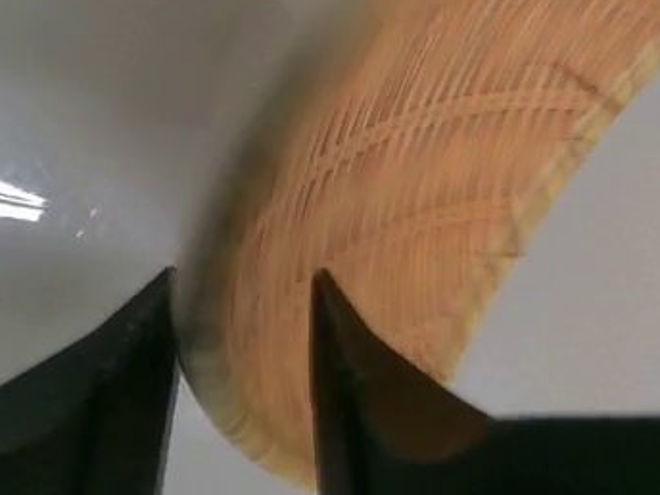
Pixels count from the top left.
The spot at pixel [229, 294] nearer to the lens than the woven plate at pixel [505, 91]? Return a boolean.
true
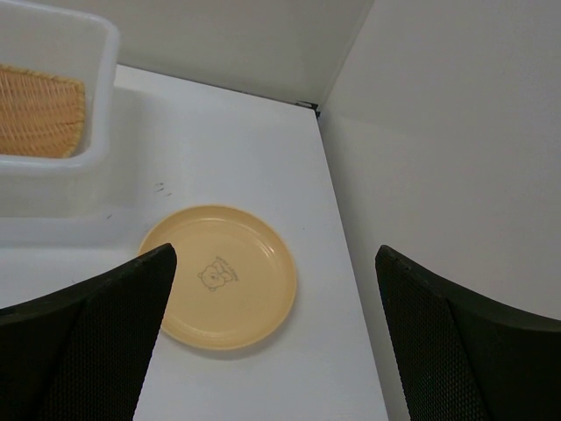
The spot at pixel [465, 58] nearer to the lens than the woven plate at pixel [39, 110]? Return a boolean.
true
